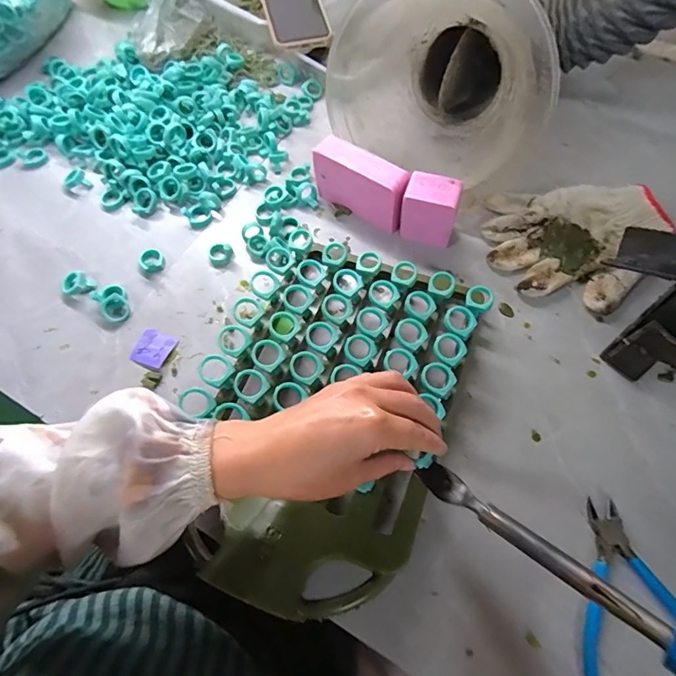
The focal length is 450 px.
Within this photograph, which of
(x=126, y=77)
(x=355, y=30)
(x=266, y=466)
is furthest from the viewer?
(x=126, y=77)

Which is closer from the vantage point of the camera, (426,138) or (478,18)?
(478,18)

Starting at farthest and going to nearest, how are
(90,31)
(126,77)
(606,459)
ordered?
(90,31), (126,77), (606,459)

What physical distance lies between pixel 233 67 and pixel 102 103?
7.19 inches

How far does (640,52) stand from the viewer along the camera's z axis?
24.94 inches

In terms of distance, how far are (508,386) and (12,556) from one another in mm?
399

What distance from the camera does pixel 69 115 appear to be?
573 mm

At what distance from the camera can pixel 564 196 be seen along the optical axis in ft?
1.648

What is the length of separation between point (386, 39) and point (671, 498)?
1.646 ft

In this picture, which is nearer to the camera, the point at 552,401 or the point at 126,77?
the point at 552,401

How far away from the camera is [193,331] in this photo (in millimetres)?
471

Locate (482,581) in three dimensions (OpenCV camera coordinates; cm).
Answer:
(11.5, 19.5, 35.7)

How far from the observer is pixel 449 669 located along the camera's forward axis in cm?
32.5

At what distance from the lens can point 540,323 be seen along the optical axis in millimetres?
453

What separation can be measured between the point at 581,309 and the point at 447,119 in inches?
10.94

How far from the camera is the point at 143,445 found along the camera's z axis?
0.255m

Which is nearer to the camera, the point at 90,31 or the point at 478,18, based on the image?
the point at 478,18

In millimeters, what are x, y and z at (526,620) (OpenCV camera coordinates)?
(144, 217, 342)

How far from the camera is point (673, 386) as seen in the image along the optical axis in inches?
16.60

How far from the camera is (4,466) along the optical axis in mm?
263

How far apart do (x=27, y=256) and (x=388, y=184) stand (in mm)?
427

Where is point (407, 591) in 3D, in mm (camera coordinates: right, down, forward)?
(56, 201, 354)

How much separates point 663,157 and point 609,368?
0.309 m
